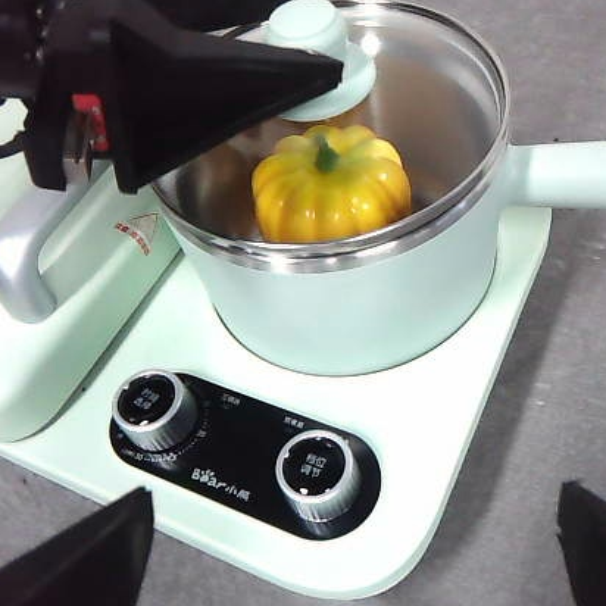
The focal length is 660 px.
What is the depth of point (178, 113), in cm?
23.4
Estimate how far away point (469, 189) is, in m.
0.25
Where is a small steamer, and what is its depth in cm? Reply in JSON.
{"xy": [371, 306], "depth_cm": 27.1}
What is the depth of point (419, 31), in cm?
29.5
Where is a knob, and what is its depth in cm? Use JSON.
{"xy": [312, 27], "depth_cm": 24.7}
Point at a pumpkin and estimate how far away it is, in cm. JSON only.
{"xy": [330, 181], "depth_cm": 31.6}
